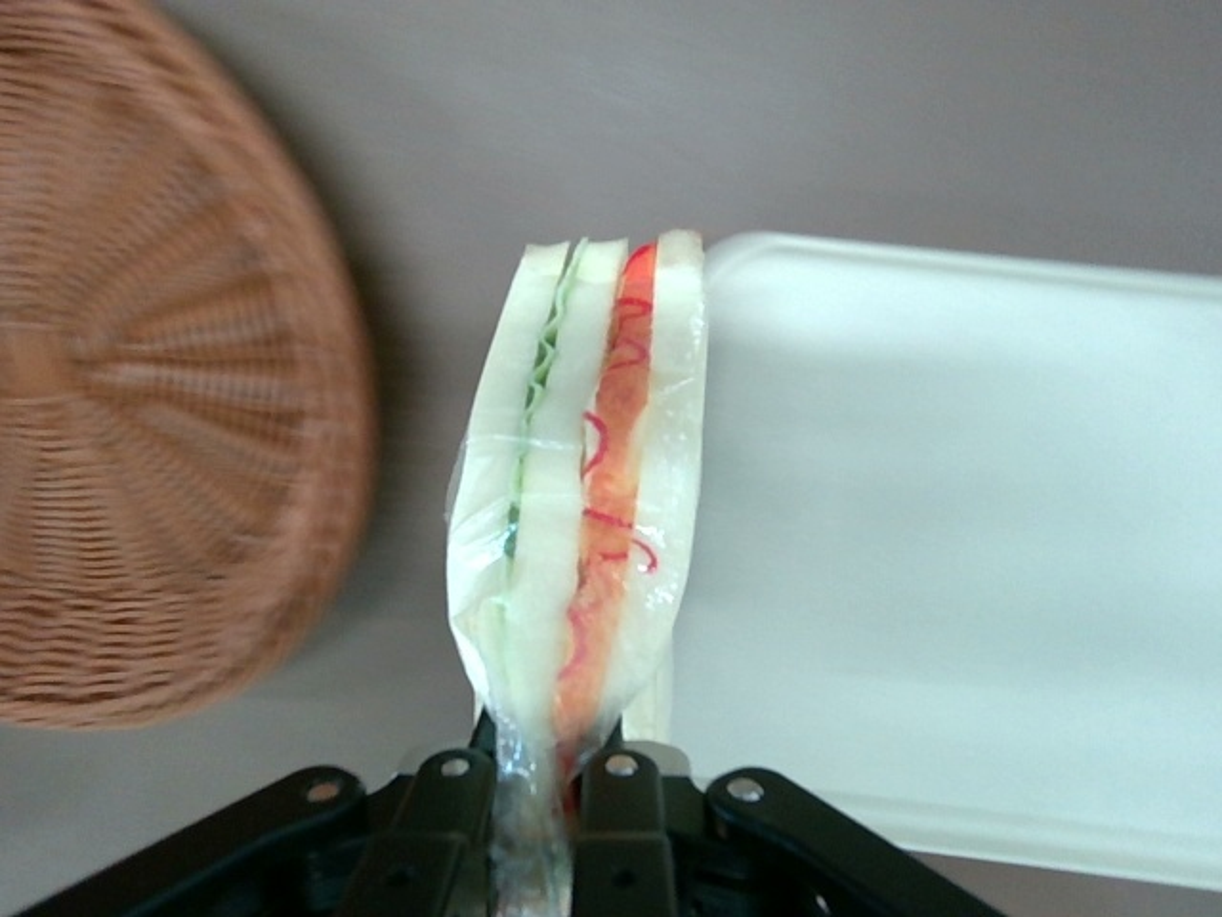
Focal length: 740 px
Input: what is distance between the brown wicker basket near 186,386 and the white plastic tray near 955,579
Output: 0.322 meters.
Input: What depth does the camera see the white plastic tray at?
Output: 0.310 meters.
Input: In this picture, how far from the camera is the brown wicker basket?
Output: 0.290 meters.
